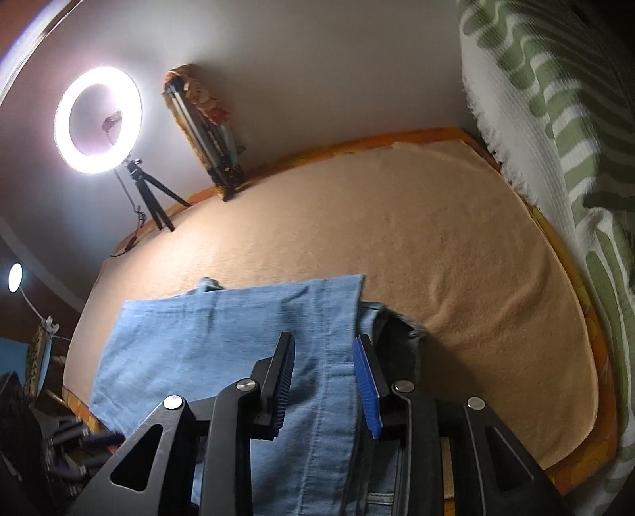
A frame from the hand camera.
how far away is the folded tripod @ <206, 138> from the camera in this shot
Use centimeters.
About 41.1 cm.
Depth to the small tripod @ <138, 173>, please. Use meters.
I'd say 0.415 m.
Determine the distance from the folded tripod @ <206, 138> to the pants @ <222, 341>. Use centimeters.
About 41.6 cm.
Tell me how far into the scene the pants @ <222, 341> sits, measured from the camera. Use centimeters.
Somewhere near 22.2 cm.
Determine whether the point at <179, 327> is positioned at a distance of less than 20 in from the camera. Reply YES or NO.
YES.
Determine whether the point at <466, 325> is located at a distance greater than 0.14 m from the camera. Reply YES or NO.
YES.
